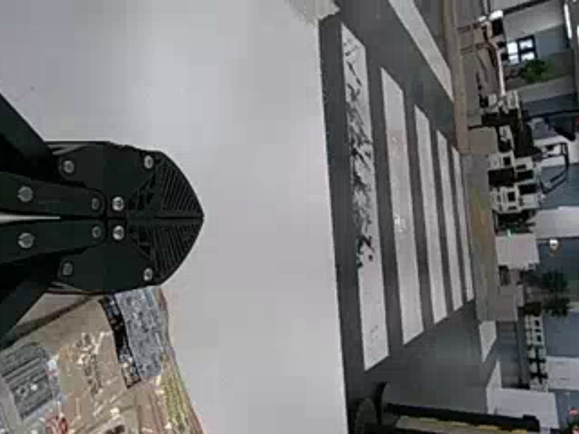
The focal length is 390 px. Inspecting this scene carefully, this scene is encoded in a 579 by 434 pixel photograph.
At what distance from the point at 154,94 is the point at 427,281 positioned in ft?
12.088

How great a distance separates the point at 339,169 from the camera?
7.681 feet

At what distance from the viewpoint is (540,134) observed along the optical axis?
35.288 feet

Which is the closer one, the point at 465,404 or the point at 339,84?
the point at 339,84

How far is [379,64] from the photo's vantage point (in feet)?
10.340

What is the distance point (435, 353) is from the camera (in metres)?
3.630

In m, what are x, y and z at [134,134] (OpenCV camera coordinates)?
(-0.122, -0.066, 0.321)

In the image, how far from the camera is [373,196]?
274.1 cm

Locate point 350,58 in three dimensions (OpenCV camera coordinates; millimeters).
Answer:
(420, -1091, 2670)

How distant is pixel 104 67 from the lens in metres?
0.306

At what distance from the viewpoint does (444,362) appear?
12.624ft

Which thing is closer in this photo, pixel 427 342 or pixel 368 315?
pixel 368 315

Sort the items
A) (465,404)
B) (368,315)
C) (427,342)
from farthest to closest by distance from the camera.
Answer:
(465,404) → (427,342) → (368,315)

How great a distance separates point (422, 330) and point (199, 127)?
3430mm

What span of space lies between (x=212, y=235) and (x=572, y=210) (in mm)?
14437

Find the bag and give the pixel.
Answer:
(78,371)

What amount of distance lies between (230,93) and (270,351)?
281mm

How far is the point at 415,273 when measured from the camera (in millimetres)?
3354
